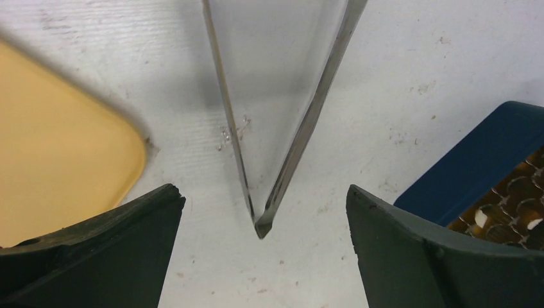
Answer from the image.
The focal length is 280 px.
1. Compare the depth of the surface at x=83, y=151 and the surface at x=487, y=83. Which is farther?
the surface at x=487, y=83
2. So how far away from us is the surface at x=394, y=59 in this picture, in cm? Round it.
about 24 cm
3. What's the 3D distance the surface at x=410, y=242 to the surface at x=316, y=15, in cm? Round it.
about 19 cm
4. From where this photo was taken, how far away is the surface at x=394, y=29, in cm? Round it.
about 23 cm
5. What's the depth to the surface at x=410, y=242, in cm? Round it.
about 8 cm
